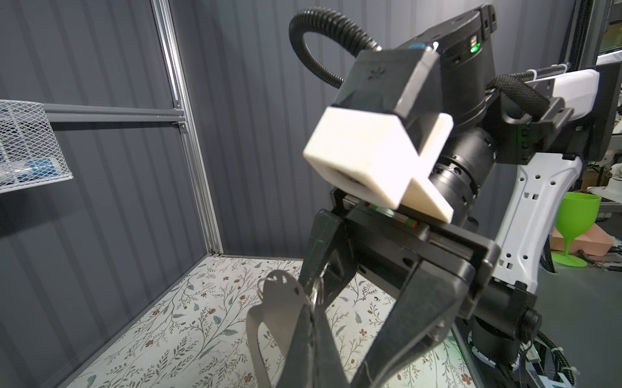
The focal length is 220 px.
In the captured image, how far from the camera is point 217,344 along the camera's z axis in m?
0.451

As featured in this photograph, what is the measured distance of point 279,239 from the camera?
2.569 ft

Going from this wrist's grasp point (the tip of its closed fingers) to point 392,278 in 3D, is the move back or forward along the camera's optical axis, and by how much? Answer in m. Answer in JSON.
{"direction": "forward", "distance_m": 0.058}

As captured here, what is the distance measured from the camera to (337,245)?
0.145 metres

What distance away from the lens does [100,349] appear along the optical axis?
481 millimetres

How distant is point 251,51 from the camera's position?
24.26 inches

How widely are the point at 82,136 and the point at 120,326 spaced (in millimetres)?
419

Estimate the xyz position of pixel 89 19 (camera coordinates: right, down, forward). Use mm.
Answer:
(-474, -350, 465)

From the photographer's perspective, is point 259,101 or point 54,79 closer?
point 54,79

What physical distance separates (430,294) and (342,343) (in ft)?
1.319

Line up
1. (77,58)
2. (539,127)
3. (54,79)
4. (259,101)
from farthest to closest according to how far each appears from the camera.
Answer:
1. (259,101)
2. (77,58)
3. (54,79)
4. (539,127)

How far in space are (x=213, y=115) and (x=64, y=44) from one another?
32.4cm

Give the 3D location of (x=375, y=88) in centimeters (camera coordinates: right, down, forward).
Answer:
(2.0, -3.1, 6.8)

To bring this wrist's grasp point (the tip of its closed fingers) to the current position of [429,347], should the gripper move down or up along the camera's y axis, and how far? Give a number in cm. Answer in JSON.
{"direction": "down", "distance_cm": 2.1}

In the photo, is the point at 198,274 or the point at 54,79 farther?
the point at 198,274

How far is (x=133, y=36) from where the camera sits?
21.93 inches

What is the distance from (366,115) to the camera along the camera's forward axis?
68mm

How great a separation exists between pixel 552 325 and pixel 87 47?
3.564ft

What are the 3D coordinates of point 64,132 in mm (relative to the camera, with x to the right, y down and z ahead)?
(-488, -115, 430)

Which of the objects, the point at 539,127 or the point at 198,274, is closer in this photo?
the point at 539,127

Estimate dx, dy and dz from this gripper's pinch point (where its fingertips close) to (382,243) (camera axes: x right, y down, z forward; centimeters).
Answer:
(4.2, -2.4, 3.3)

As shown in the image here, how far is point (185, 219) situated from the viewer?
0.726 meters

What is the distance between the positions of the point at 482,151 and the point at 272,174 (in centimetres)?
60.7

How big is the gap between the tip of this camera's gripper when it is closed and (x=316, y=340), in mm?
21

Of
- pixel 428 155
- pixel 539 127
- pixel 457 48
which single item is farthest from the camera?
pixel 539 127

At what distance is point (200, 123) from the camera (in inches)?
28.27

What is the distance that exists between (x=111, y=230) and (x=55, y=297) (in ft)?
0.470
